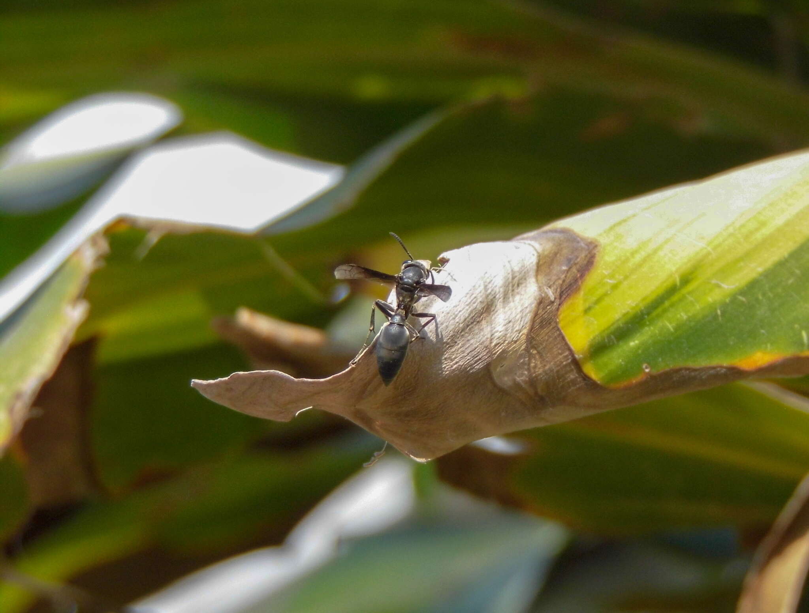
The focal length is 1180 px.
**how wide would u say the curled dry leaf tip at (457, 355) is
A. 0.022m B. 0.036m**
A.

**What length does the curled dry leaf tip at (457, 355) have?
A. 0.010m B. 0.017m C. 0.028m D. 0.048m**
D.

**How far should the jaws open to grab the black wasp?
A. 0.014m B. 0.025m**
A.

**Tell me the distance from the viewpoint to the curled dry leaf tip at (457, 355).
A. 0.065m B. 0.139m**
B.

